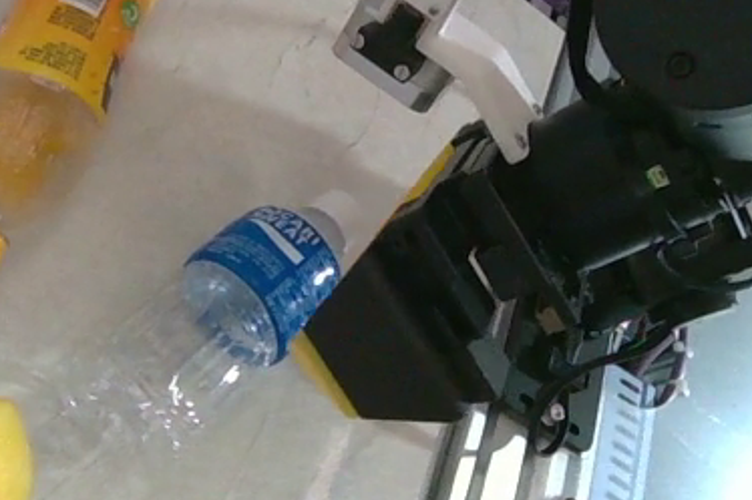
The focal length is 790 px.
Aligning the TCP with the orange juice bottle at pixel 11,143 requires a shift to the left.
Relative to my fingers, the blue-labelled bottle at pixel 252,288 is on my left.
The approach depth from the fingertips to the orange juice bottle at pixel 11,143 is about 239 millimetres.
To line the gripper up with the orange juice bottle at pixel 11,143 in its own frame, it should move 177 millimetres left and 79 millimetres down.
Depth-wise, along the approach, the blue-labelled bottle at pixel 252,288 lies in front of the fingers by 209 millimetres.
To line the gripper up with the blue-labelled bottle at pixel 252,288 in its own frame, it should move 71 millimetres left and 133 millimetres down.
